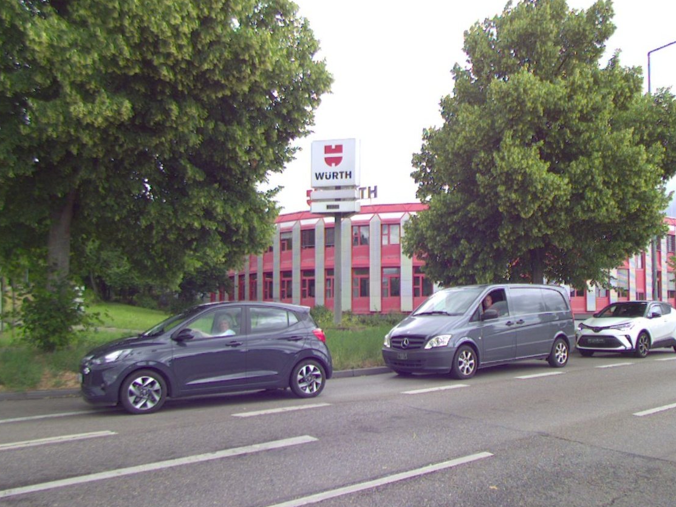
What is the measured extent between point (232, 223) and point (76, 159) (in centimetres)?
306

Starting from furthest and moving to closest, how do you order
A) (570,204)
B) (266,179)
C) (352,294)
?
(352,294)
(570,204)
(266,179)

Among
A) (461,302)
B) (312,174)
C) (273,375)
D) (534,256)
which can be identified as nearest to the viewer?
(273,375)

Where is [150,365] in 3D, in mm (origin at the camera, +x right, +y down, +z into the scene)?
(-2560, 1493, 8337)

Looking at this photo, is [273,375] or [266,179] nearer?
[273,375]

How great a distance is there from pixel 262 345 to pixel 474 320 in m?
4.65

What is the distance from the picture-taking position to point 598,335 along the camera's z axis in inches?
620

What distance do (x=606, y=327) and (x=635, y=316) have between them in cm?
90

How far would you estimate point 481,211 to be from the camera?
18.0 m

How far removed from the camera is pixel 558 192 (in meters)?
16.8

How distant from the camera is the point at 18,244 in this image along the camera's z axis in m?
12.4

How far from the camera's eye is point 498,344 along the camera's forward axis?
11.9 m

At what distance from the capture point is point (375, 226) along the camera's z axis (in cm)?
4050

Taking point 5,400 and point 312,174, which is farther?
point 312,174

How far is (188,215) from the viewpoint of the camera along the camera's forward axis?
1152 cm

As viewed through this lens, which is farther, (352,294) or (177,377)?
(352,294)

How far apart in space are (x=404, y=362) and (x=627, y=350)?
7.29m

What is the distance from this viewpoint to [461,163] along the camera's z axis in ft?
62.9

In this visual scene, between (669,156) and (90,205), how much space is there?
55.2ft

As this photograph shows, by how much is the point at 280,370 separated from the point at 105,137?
14.5ft

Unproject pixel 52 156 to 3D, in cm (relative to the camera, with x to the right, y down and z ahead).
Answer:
(-491, -159, 1073)

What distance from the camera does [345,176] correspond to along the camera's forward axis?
2712 centimetres

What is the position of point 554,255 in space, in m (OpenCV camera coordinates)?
(7.26, 0.08, 19.93)
